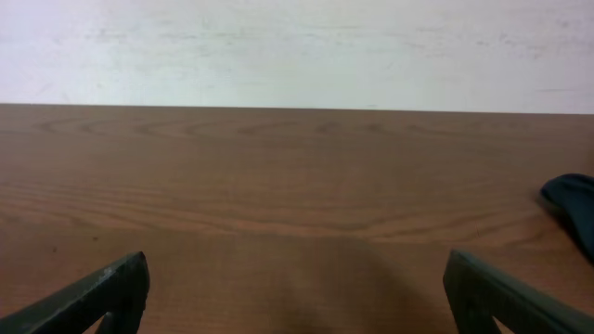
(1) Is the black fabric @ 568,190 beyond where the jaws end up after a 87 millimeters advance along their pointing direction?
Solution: Yes.
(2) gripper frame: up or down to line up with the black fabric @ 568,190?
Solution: Down.
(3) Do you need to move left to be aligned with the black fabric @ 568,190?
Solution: No.
